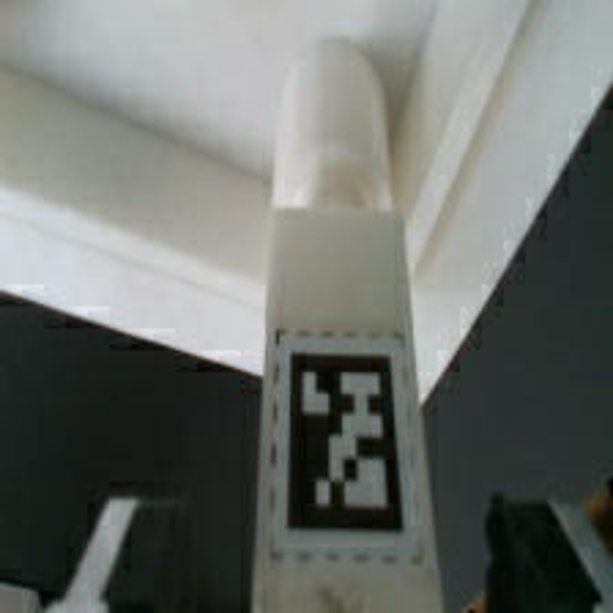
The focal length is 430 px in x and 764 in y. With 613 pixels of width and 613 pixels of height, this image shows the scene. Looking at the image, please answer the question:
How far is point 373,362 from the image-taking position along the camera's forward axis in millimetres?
87

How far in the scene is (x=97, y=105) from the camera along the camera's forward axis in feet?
0.438

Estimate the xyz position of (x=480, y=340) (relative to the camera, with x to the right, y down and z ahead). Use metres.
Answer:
(0.073, 0.009, 0.186)

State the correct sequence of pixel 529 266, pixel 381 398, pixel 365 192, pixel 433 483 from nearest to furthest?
pixel 381 398 < pixel 365 192 < pixel 529 266 < pixel 433 483

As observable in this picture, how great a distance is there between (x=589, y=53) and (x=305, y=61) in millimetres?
69

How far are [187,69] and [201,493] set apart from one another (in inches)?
6.63

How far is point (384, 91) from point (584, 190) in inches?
2.95

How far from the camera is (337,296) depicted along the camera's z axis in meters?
0.092

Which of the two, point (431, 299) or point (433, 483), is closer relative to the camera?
point (431, 299)

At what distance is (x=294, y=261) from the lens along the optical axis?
9.5 cm

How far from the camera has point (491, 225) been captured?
0.114m

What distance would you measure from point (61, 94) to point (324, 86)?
81mm

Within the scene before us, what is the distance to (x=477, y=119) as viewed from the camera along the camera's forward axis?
101mm

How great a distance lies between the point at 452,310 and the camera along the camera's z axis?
131mm

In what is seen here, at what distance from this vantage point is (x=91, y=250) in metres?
0.125

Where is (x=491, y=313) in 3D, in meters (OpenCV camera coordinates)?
(0.074, 0.003, 0.178)

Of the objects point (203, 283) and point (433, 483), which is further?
point (433, 483)

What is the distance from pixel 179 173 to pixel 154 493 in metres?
0.161

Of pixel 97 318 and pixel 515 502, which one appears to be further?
pixel 515 502

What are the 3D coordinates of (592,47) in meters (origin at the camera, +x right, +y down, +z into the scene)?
(0.059, -0.030, 0.090)

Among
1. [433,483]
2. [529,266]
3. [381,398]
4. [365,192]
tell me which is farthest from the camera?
[433,483]

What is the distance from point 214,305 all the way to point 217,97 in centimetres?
3.6

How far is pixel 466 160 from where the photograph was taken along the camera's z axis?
10.6 cm
